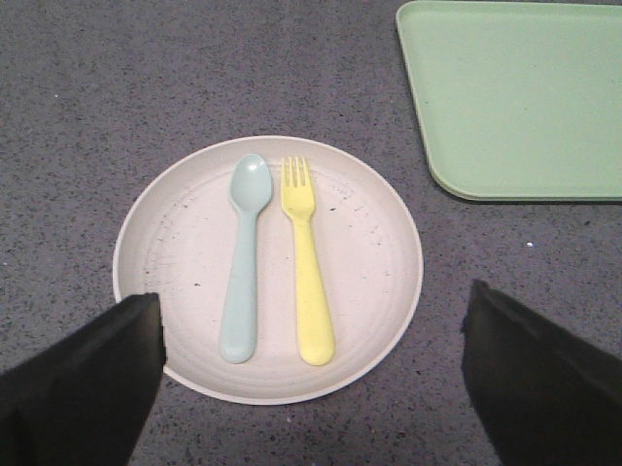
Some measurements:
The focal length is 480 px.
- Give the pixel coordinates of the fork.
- (307, 259)
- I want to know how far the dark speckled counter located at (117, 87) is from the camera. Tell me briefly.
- 0.434 m from the camera.
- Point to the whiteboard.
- I can't spot any whiteboard.
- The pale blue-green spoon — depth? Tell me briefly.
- Maybe 0.328 m.
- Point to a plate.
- (267, 269)
